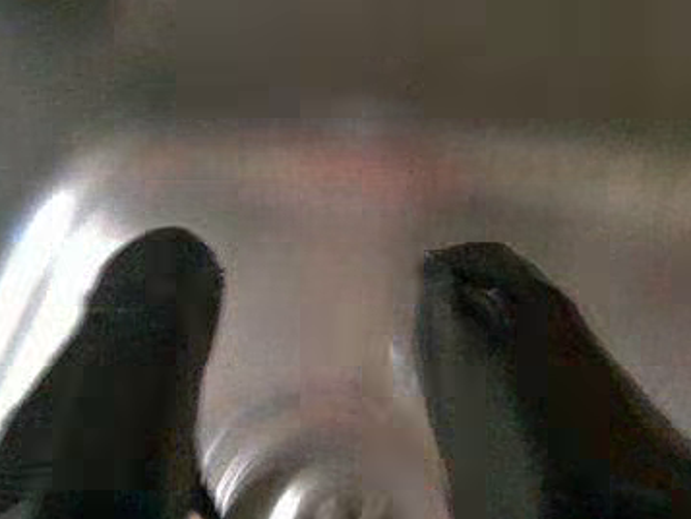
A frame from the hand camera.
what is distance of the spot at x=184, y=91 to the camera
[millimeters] The spot at x=184, y=91 sits about 303 millimeters away.
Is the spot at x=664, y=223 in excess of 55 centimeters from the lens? No
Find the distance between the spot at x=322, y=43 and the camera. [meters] Estimated at 0.258 meters.
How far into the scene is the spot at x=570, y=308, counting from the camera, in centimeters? Roughly 8.5 centimeters from the viewpoint.
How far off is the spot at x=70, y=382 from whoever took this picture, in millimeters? 69 millimeters from the camera.
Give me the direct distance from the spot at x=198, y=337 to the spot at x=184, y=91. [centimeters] approx 23.4 centimeters
